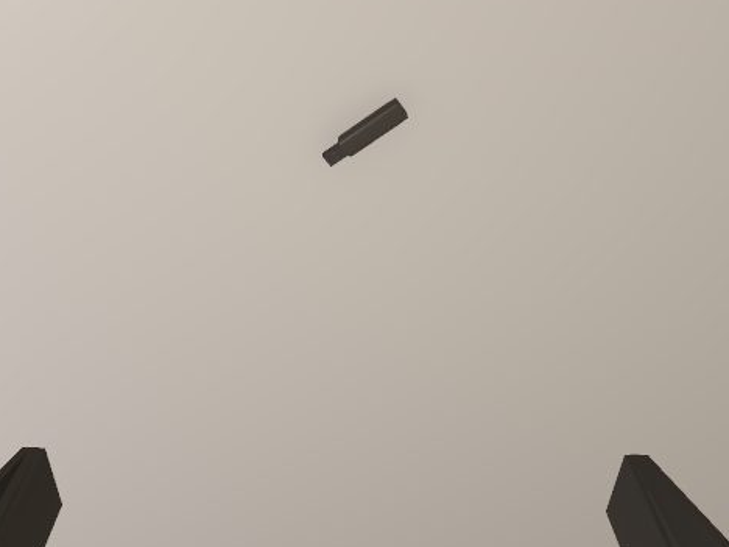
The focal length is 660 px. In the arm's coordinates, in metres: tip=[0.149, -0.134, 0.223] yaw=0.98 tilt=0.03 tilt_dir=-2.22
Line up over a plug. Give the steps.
Plug: at (366, 131)
Going straight down, the gripper lands at: (351, 72)
Offset right in the picture ≈ 0.009 m
Offset up in the picture ≈ -0.029 m
Picture right, in the arm's axes = (cos(yaw), sin(yaw)) = (cos(0.98), sin(0.98)) = (0.557, 0.830)
Picture up, in the arm's axes = (-sin(yaw), cos(yaw)) = (-0.830, 0.557)
Move = offset right * picture right + offset up * picture up = 0.009 * (0.557, 0.830) + (-0.029) * (-0.830, 0.557) = (0.029, -0.009) m
Target = tip + move = (0.149, -0.134) + (0.029, -0.009) = (0.178, -0.143) m
Distance to move = sqrt(0.029^2 + (-0.009)^2) = 0.030 m
Lined up to begin with (within 0.02 m)? 0.030 >= 0.02, so no
